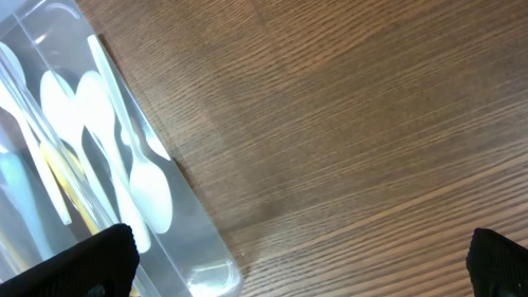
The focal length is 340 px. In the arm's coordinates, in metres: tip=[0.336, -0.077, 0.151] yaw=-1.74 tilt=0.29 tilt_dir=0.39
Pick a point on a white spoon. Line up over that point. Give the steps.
White spoon: pixel (94, 104)
Going straight down, the gripper lands at: (336, 124)
Gap right in the picture ~ -0.200 m
Gap up in the picture ~ 0.009 m
Picture right, in the arm's axes = (cos(yaw), sin(yaw)) = (cos(-1.74), sin(-1.74)) = (-0.168, -0.986)
Picture up, in the arm's axes = (-sin(yaw), cos(yaw)) = (0.986, -0.168)
Move = gap right * picture right + gap up * picture up = -0.200 * (-0.168, -0.986) + 0.009 * (0.986, -0.168) = (0.042, 0.196) m
New position = tip + move = (0.336, -0.077) + (0.042, 0.196) = (0.378, 0.119) m
Distance to move = sqrt(0.042**2 + 0.196**2) = 0.200 m
Already lined up (within 0.02 m)? 0.200 >= 0.02, so no
